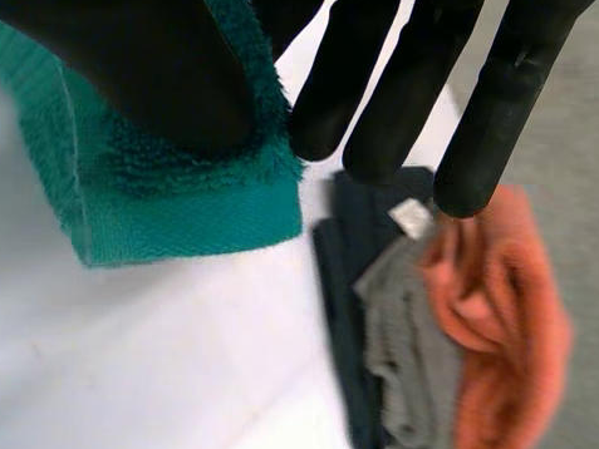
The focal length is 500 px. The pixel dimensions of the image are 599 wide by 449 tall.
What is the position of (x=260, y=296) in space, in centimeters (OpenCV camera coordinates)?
(-2.9, 5.4, 38.0)

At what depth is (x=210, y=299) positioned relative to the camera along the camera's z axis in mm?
349

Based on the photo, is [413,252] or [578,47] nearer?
[413,252]

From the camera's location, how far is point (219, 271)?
0.358m

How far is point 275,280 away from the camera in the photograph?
0.393 metres

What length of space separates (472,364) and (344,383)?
0.106 meters

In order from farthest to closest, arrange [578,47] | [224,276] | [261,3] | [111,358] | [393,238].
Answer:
[578,47] > [393,238] > [224,276] > [111,358] > [261,3]

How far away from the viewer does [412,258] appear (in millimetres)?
379

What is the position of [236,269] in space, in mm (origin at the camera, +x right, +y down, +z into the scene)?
(-46, 33, 369)

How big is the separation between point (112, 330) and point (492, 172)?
0.250 m

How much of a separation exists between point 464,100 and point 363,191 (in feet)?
1.293

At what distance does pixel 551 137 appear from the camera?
2.201 ft

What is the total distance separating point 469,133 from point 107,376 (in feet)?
0.840

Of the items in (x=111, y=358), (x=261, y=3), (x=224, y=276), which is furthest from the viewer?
(x=224, y=276)

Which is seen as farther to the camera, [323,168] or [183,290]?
[323,168]

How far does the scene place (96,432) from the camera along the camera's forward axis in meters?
0.285

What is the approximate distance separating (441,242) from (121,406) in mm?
255

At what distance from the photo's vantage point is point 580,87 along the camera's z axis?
62.6 cm

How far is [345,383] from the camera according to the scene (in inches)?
16.20

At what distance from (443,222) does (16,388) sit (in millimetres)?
339

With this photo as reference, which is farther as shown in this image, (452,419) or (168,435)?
(452,419)

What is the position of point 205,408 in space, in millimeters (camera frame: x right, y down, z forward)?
(-63, 122, 336)

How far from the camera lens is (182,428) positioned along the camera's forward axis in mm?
323
